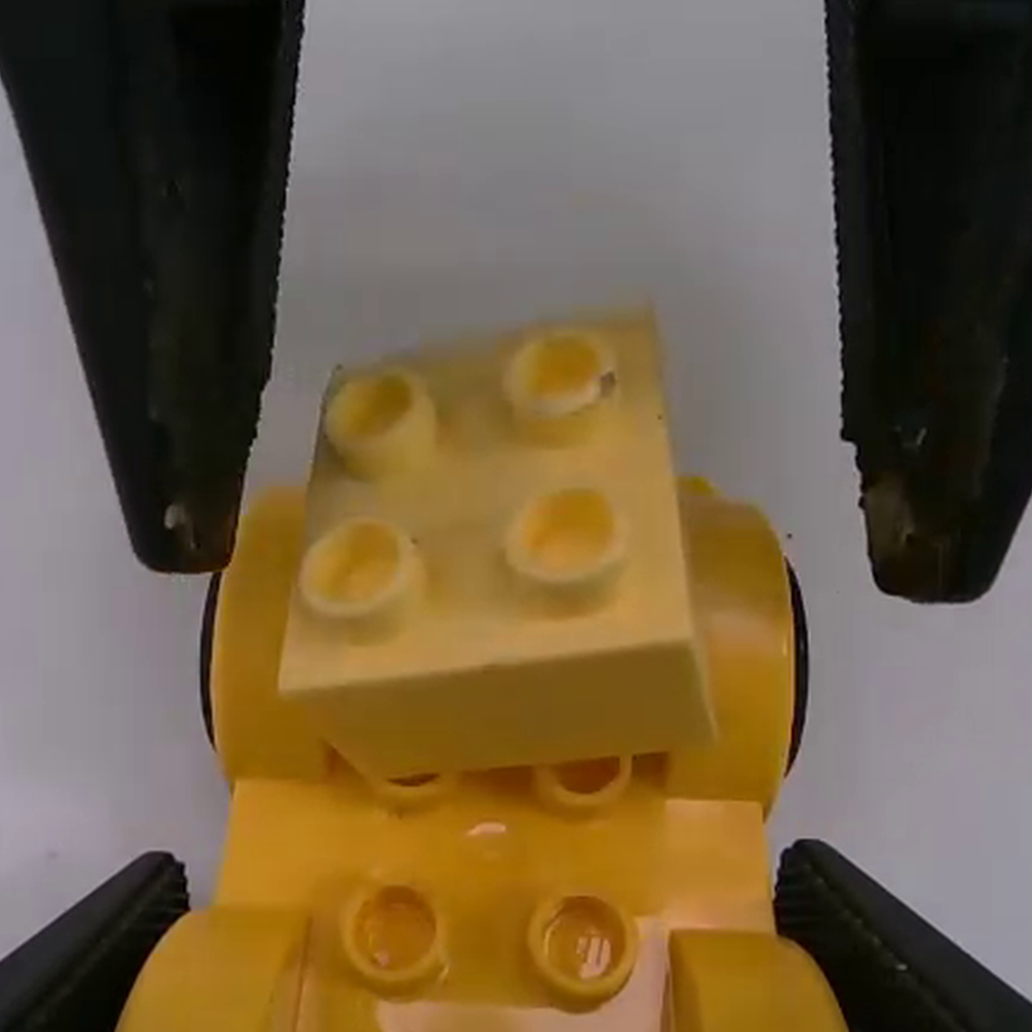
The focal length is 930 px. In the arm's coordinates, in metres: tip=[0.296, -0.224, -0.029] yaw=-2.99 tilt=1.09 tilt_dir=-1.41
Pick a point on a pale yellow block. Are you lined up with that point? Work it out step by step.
Pale yellow block: at (496, 530)
Going straight down, the gripper lands at: (482, 899)
Gap right in the picture ≈ 0.001 m
Gap up in the picture ≈ 0.020 m
Picture right, in the arm's axes = (cos(yaw), sin(yaw)) = (cos(-2.99), sin(-2.99)) = (-0.989, -0.151)
Picture up, in the arm's axes = (-sin(yaw), cos(yaw)) = (0.151, -0.989)
Move = gap right × picture right + gap up × picture up = 0.001 × (-0.989, -0.151) + 0.020 × (0.151, -0.989) = (0.002, -0.020) m
New position = tip + move = (0.296, -0.224) + (0.002, -0.020) = (0.298, -0.244) m
Distance to move = √(0.002² + (-0.020)²) = 0.02010 m
Lined up (within 0.02 m)? 0.02010 ≥ 0.02, so no
